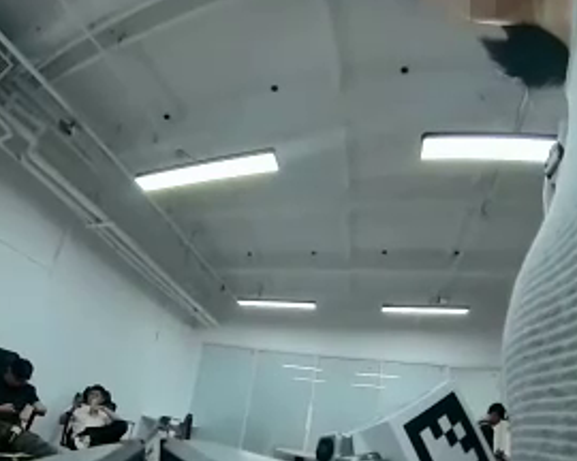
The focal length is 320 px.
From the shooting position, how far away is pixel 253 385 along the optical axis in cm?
550.9

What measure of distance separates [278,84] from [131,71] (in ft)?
4.224

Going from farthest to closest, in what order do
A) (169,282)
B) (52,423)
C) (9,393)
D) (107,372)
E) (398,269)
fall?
(398,269) > (169,282) > (107,372) > (52,423) > (9,393)

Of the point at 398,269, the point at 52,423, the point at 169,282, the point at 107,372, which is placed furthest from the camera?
the point at 398,269

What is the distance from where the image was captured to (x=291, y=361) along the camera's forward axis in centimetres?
567.7

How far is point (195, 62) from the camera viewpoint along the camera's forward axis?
2.555m

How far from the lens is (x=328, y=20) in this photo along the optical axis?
2.290 meters

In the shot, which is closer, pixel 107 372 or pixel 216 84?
pixel 216 84

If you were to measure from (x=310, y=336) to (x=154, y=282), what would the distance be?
3024mm

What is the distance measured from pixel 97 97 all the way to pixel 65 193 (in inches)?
40.43

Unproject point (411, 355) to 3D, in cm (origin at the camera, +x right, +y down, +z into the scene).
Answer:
(216.1, 199.1, 550.2)

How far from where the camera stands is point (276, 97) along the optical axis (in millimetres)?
2937

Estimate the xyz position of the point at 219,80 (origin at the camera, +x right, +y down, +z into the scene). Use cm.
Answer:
(-52.2, -132.7, 273.2)

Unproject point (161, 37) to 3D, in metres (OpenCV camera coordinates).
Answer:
(-0.873, -1.587, 2.300)

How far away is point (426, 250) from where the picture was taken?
5066mm

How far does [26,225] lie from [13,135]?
951 millimetres

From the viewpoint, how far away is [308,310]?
6.138 metres

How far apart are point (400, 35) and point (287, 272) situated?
3.938 m

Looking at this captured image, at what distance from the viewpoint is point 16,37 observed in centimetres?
181.8

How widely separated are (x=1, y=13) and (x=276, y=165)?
97.43 inches

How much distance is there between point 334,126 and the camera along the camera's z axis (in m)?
3.247

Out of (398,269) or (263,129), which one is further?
(398,269)

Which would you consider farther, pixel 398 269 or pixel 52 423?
pixel 398 269
